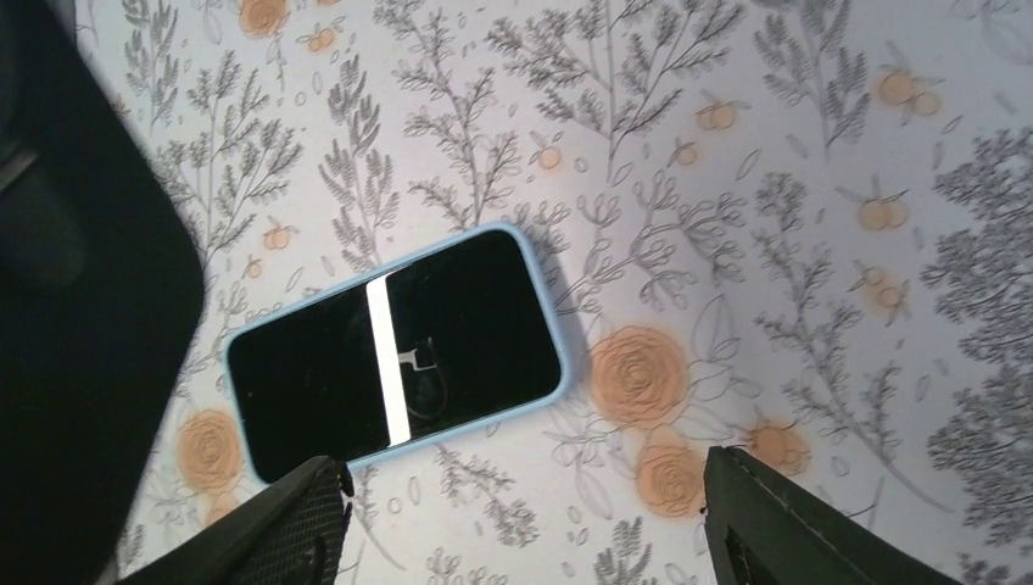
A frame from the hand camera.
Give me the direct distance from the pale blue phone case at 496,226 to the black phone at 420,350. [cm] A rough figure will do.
As the crow flies, the pale blue phone case at 496,226 to the black phone at 420,350 is 6 cm.

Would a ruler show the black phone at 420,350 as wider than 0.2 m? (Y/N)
N

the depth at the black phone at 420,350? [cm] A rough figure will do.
In this image, the depth of the black phone at 420,350 is roughly 21 cm.

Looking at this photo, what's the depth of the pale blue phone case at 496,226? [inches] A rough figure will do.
Seen from the camera, the pale blue phone case at 496,226 lies at a depth of 8 in.

